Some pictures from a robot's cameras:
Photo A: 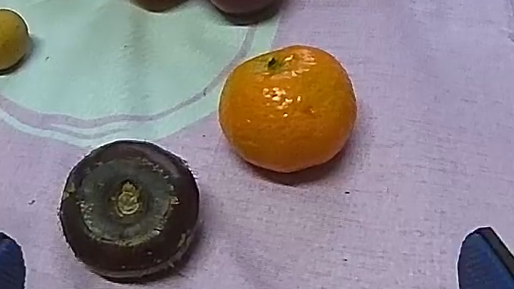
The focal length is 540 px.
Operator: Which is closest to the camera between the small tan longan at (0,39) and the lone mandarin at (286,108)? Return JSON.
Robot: {"answer": "lone mandarin"}
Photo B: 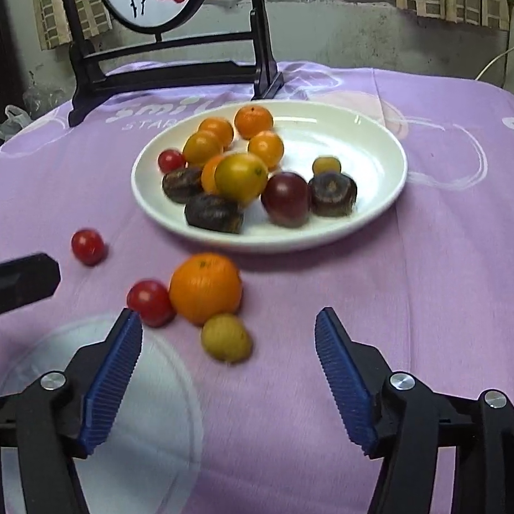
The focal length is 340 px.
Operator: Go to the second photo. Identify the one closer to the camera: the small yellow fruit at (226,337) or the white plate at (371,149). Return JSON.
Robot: {"answer": "small yellow fruit"}
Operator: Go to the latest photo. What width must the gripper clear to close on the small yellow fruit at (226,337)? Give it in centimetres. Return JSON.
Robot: {"answer_cm": 2.6}
